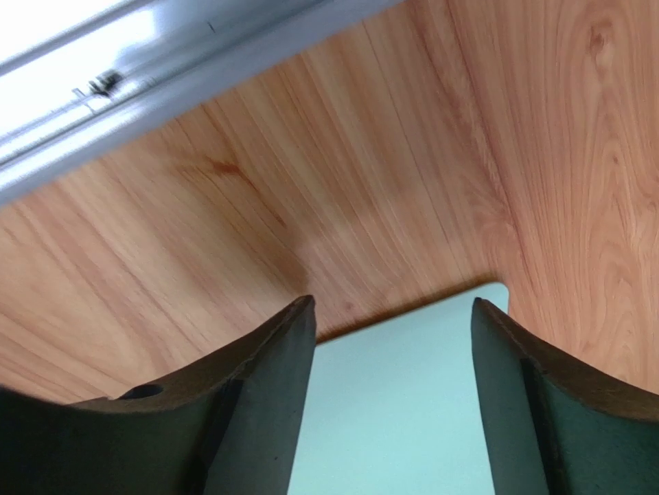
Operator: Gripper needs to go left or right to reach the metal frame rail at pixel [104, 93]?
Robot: Left.
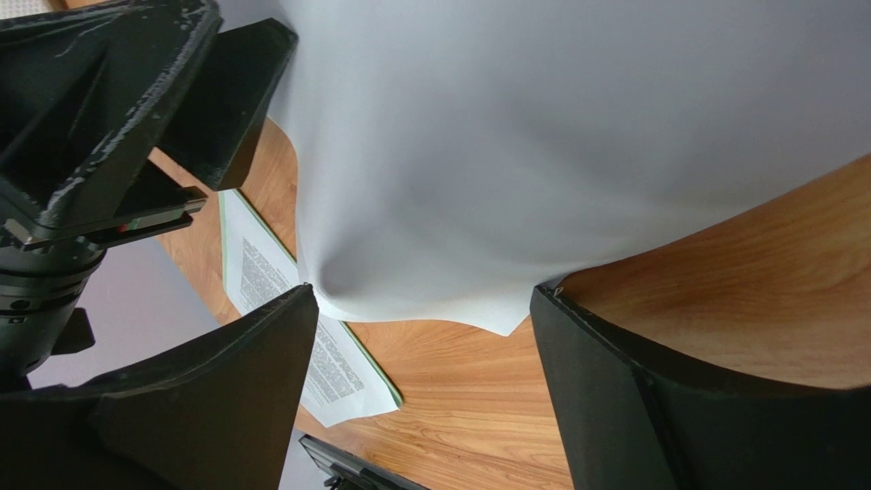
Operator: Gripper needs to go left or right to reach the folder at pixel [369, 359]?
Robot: Left.
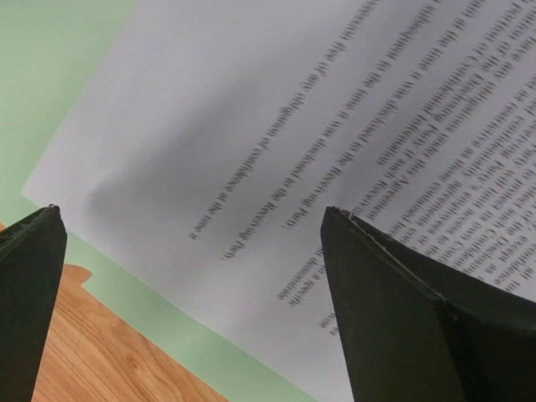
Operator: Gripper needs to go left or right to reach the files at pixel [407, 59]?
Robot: Right.
